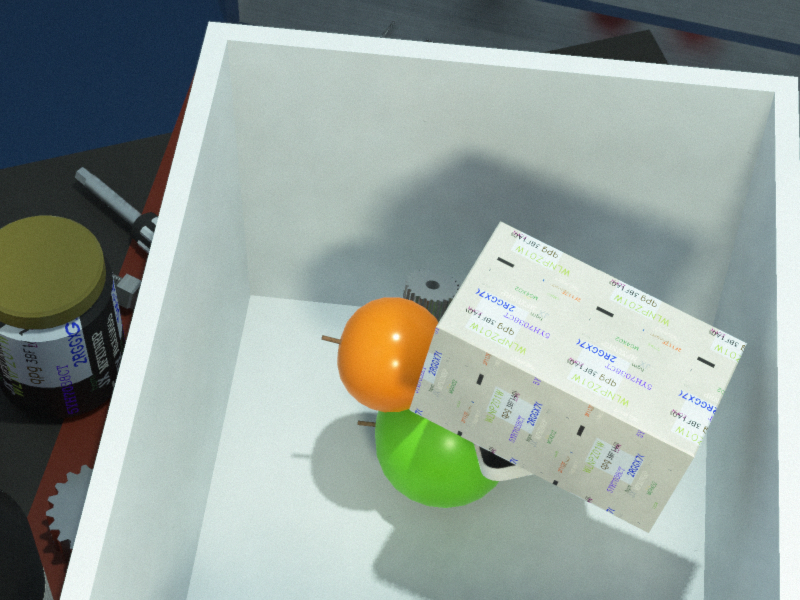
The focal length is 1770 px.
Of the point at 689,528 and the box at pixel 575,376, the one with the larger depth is the point at 689,528.
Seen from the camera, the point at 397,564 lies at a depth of 97 centimeters.
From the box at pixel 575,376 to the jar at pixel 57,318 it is 30 centimeters.
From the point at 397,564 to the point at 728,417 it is 20 centimeters.
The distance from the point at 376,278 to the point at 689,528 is 23 centimeters.
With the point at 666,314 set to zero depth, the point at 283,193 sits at 17 centimeters.
